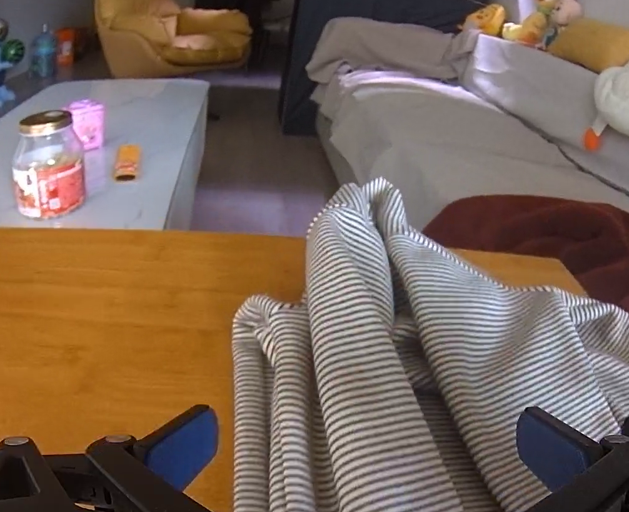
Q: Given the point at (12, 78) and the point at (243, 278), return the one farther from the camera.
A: the point at (12, 78)
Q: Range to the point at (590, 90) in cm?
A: roughly 119.0 cm
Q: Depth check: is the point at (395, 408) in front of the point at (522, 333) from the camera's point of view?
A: yes
